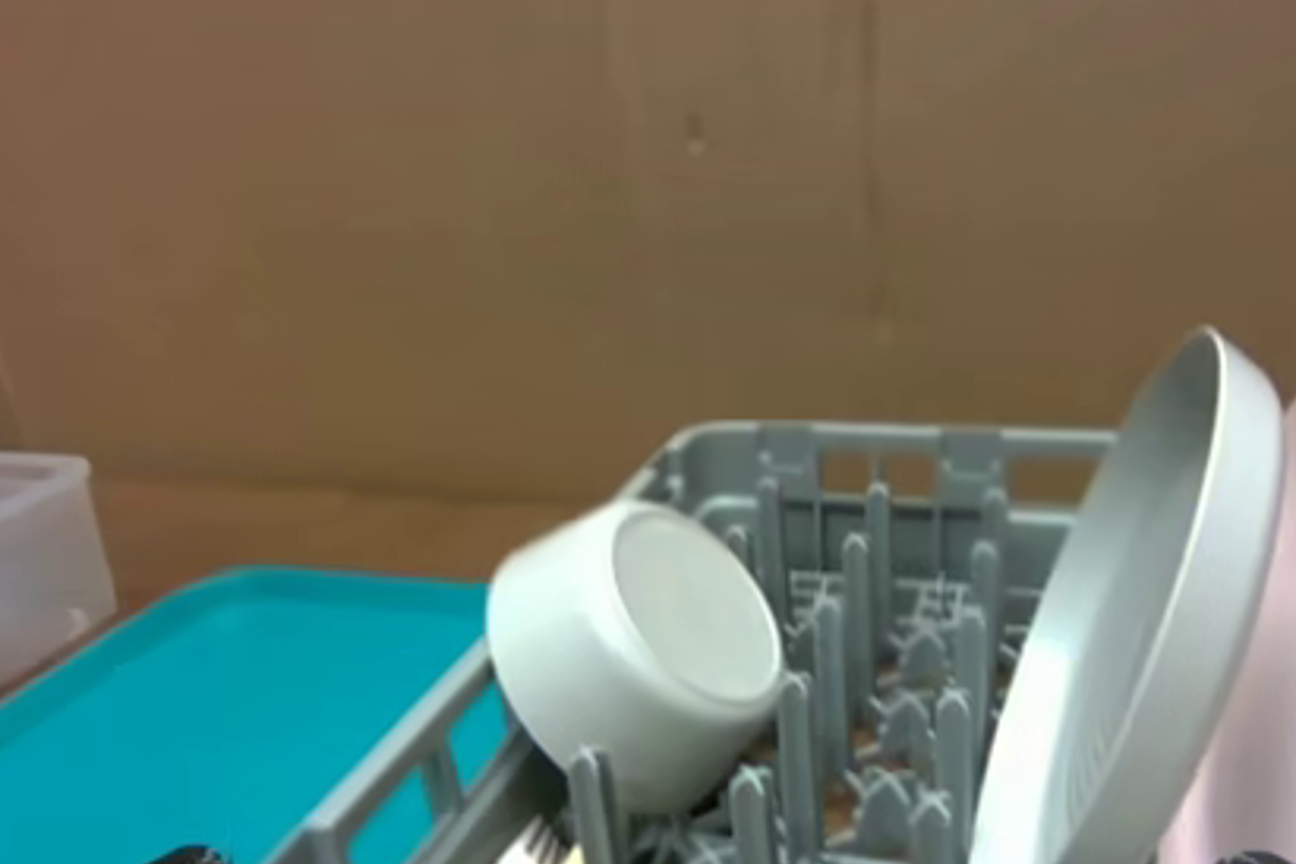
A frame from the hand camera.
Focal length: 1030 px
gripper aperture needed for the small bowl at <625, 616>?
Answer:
104 mm.
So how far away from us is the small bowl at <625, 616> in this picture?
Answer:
338 mm.
